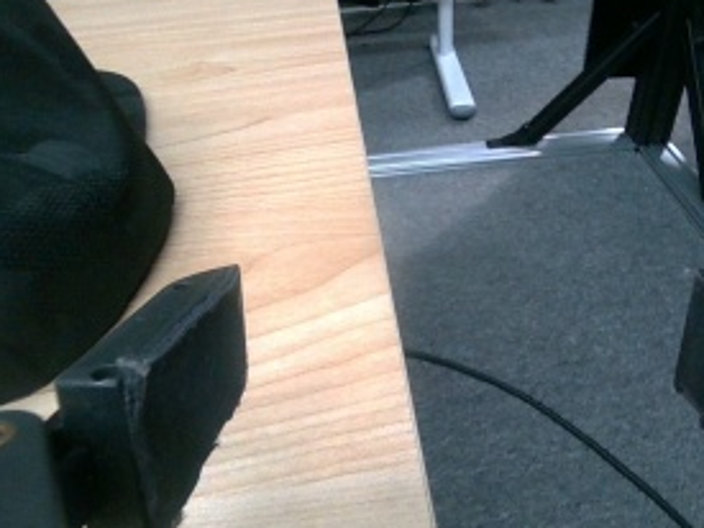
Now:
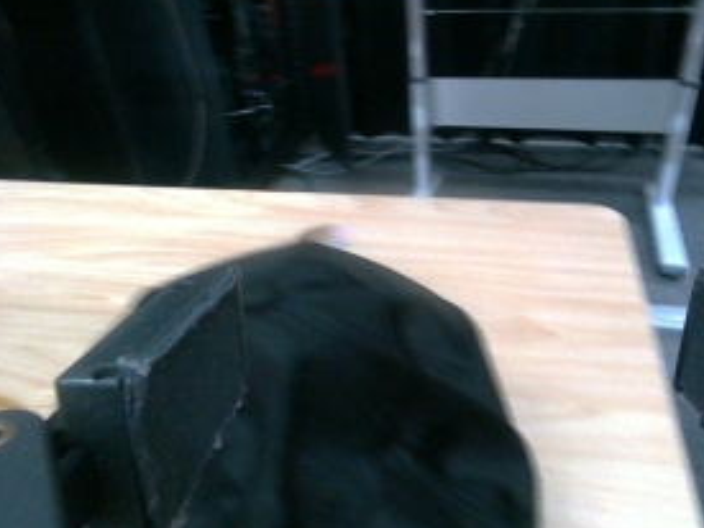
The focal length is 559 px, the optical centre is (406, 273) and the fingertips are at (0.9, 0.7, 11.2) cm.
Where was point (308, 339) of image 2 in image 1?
out of view
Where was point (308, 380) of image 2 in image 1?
out of view
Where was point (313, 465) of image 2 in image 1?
out of view
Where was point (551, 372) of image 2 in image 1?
[224, 98]
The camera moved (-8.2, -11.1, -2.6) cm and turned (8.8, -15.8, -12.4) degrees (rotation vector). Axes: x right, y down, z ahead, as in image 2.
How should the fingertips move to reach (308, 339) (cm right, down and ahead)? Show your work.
Same point in image 1: out of view, so can't triangulate
Estimated depth ~ 18.9 cm
Right of the camera = (x - centre x) * depth / focal length = (308 - 406) * 18.9 / 559 = -3.3 cm
Down from the camera = (y - centre y) * depth / focal length = (339 - 273) * 18.9 / 559 = 2.2 cm
From the fingertips = (right, down, depth) - fingertips = (-3.3, 2.2, 18.9) - (0.9, 0.7, 11.2) = (-4.2, 1.5, 7.7) cm
Would the fingertips close on that exact spot? no
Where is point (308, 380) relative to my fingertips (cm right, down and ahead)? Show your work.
Same point in image 1: out of view, so can't triangulate
Estimated depth ~ 18.4 cm
Right of the camera = (x - centre x) * depth / focal length = (308 - 406) * 18.4 / 559 = -3.2 cm
Down from the camera = (y - centre y) * depth / focal length = (380 - 273) * 18.4 / 559 = 3.5 cm
From the fingertips = (right, down, depth) - fingertips = (-3.2, 3.5, 18.4) - (0.9, 0.7, 11.2) = (-4.1, 2.8, 7.2) cm
Would the fingertips close on that exact spot? no
